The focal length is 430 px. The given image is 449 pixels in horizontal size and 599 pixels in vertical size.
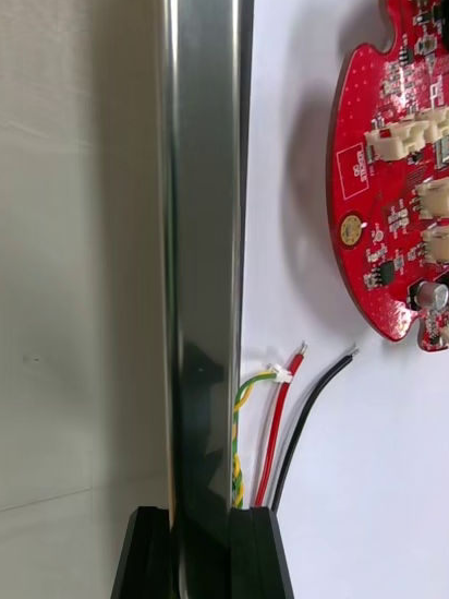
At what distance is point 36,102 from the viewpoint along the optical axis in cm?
9.3

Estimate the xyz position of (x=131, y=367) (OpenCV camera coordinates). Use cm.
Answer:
(-2.6, 1.9, 11.7)

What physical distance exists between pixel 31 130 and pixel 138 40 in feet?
0.104

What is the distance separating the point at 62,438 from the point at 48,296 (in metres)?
0.040

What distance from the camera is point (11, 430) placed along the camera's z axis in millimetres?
108

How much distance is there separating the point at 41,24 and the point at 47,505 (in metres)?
0.120

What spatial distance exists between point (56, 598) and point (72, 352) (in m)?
0.082

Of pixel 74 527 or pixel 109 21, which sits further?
pixel 74 527

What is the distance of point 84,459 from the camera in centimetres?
11.9

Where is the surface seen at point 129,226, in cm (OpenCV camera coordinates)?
(-2.4, -1.8, 10.7)

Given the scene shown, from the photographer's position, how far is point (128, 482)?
0.416 ft

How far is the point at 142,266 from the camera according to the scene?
11.1cm

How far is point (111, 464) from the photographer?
0.123 m

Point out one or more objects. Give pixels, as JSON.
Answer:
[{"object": "round red circuit board", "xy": [400, 203]}, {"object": "black cable", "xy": [305, 410]}]

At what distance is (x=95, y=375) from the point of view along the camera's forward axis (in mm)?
114

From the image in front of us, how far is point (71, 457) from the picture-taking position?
0.117 meters
